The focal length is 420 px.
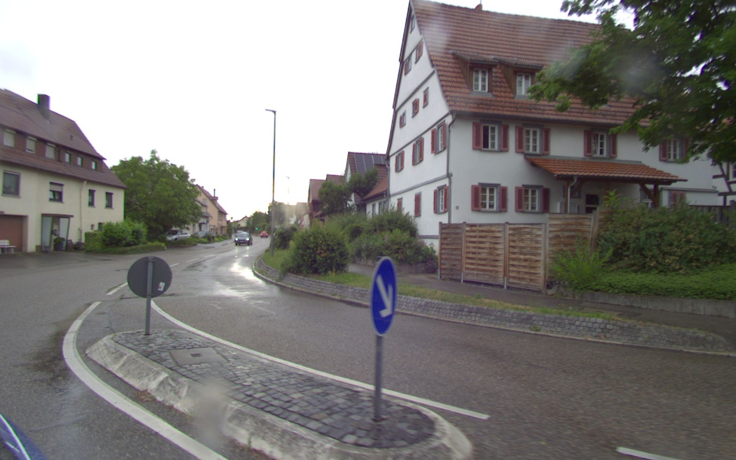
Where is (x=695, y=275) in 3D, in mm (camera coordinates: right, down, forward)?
(7241, 983, 9702)

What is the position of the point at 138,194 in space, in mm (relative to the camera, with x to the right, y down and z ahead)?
(-22564, -3382, 40716)

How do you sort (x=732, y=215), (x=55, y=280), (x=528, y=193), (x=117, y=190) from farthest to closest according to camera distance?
(x=117, y=190) → (x=528, y=193) → (x=55, y=280) → (x=732, y=215)

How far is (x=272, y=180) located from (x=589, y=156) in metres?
15.6

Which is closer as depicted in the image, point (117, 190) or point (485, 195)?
point (485, 195)

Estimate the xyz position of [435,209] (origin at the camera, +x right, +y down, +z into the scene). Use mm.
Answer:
(2855, -837, 18179)

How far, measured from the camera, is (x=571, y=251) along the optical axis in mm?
11414

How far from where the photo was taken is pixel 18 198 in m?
24.0

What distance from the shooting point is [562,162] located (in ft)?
56.0

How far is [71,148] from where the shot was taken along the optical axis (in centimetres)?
3050

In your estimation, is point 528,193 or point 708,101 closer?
point 708,101

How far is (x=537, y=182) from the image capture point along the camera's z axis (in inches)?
690

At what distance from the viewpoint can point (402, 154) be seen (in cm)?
2298

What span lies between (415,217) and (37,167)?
2365 cm

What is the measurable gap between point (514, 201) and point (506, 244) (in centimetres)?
508

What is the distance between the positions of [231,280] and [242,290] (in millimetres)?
3486

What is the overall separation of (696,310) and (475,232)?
5.82 m

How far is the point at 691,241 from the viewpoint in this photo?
9.86m

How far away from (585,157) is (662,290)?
9.65 metres

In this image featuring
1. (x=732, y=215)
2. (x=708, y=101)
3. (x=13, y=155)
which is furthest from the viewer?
(x=13, y=155)

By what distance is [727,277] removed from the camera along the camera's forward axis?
30.5ft

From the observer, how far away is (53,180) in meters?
27.1

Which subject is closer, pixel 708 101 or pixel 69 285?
pixel 708 101
